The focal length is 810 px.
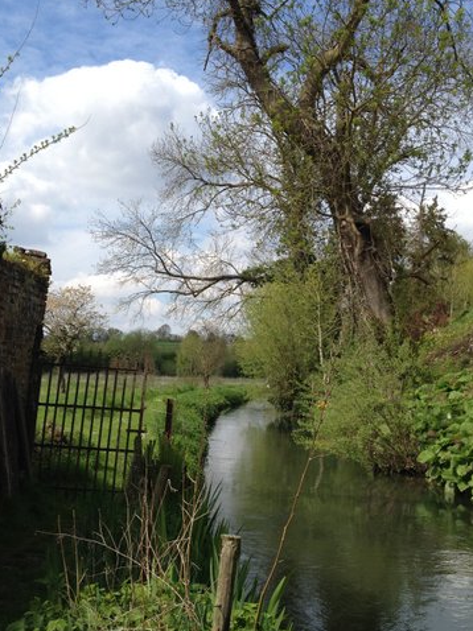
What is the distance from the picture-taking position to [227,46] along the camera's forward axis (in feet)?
71.2

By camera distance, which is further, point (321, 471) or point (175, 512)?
point (321, 471)

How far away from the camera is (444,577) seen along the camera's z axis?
368 inches

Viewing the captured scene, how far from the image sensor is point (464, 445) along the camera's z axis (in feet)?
47.1

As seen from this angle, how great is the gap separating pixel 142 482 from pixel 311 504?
681cm

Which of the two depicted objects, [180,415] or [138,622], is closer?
[138,622]

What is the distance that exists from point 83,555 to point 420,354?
43.0ft

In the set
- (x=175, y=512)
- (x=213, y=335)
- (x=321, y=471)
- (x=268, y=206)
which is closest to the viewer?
(x=175, y=512)

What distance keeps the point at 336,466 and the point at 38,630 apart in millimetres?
14518

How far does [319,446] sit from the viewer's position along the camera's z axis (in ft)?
60.8

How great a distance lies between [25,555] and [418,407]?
9.74m

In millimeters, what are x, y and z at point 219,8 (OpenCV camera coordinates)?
(-432, -8081, 21674)

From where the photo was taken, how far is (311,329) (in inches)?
933

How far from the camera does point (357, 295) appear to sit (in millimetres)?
19972

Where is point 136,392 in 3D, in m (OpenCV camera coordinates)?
(-3.65, 2.83, 29.77)

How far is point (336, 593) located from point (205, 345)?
1622cm

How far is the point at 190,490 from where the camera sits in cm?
893

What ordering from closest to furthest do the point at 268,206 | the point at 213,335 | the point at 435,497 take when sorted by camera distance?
the point at 435,497 → the point at 268,206 → the point at 213,335

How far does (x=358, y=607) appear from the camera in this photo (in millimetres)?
8054

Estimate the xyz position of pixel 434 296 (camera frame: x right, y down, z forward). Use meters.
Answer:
(5.47, -0.53, 22.47)

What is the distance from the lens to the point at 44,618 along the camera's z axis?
4964 mm

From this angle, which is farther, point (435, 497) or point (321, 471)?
point (321, 471)

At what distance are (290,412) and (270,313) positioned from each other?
14.4 feet
